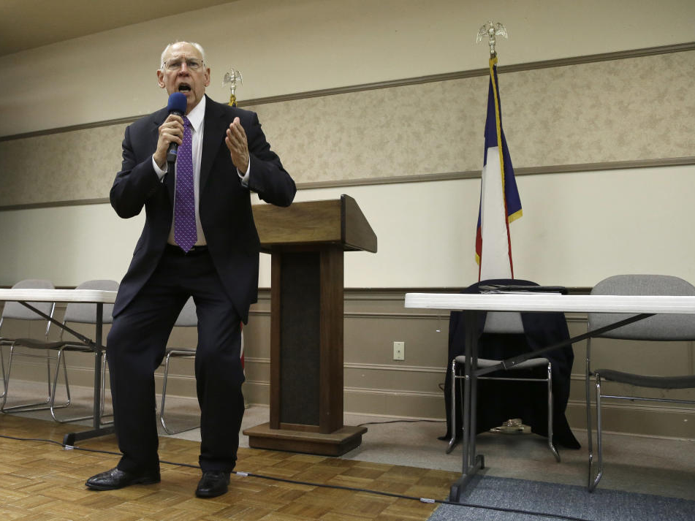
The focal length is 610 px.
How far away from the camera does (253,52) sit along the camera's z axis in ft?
14.9

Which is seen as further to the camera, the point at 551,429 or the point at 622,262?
the point at 622,262

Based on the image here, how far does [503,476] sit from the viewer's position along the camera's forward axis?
7.94ft

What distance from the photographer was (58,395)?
454cm

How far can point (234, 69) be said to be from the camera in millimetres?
4595

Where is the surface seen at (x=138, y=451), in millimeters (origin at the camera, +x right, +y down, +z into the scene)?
(-724, 661, 2111)

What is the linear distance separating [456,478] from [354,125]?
254cm

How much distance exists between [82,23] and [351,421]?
3913 mm

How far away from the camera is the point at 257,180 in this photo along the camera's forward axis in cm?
206

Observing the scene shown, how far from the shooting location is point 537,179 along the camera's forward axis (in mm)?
3668

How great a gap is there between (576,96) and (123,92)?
11.6 feet

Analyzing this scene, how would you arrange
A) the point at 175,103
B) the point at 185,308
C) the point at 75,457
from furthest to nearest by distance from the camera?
the point at 185,308, the point at 75,457, the point at 175,103

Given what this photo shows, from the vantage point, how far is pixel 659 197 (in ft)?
11.2

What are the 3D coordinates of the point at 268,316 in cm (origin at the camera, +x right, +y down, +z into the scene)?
(-55, 40, 428)

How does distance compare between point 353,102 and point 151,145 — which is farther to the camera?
point 353,102

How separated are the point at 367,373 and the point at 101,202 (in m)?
2.71

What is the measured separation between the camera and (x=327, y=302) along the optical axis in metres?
2.83

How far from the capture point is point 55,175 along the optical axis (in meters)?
5.27

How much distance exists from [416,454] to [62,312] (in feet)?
11.8

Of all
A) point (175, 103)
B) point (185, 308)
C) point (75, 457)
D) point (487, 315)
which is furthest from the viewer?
point (185, 308)

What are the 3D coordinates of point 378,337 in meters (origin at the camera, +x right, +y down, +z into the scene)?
(0.20, 0.50, 3.96)

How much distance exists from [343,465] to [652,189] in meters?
2.32

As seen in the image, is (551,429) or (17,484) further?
(551,429)
